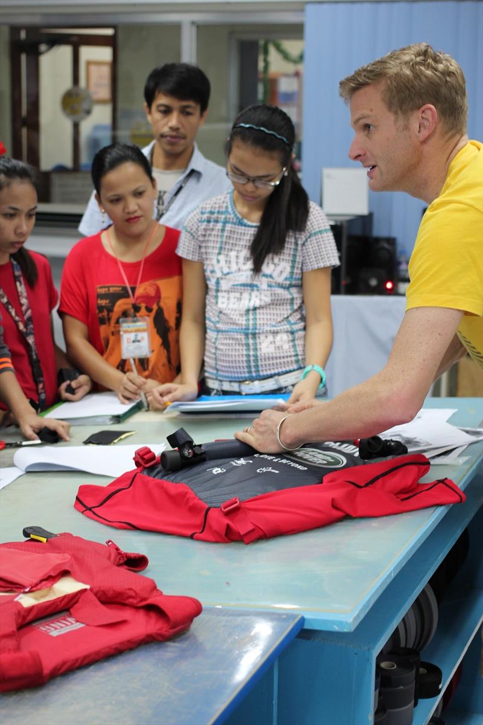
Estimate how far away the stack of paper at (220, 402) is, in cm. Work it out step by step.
Edges: (169, 405), (283, 404)
Real size ≈ 28.6 cm
Size in pixels = √((283 − 169)² + (405 − 404)²) = 114 px
Focal length ≈ 850 px
Depth = focal length × real size / size in pixels = 850 × 28.6 / 114 = 213.2 cm
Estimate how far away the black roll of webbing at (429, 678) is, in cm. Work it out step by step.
Edges: (429, 662), (426, 699)
Real size ≈ 7.5 cm
Size in pixels = √((429 − 426)² + (699 − 662)²) = 37 px
Depth = focal length × real size / size in pixels = 850 × 7.5 / 37 = 172.3 cm
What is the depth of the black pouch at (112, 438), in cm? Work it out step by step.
Edges: (83, 443), (134, 431)
Real size ≈ 12.7 cm
Size in pixels = √((134 − 83)² + (443 − 431)²) = 52 px
Depth = focal length × real size / size in pixels = 850 × 12.7 / 52 = 207.6 cm
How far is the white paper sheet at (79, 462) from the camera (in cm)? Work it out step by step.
Edges: (13, 457), (159, 455)
Real size ≈ 31.8 cm
Size in pixels = √((159 − 13)² + (457 − 455)²) = 146 px
Depth = focal length × real size / size in pixels = 850 × 31.8 / 146 = 185.1 cm
